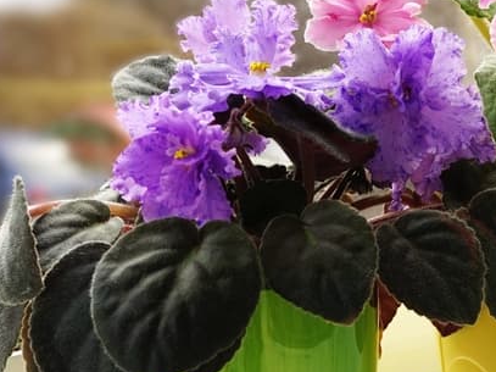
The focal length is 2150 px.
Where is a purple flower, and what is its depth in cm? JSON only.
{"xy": [410, 105], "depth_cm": 74.9}
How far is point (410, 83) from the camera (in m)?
0.750
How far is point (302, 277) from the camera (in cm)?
69.4
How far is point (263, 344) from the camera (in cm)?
73.8
